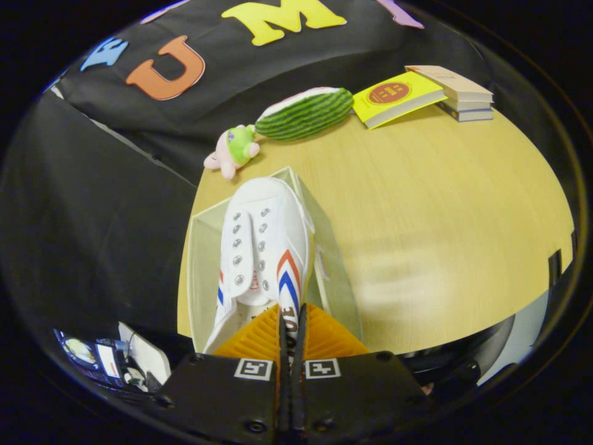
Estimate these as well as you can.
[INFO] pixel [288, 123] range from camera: 486mm
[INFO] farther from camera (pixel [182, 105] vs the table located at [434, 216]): pixel [182, 105]
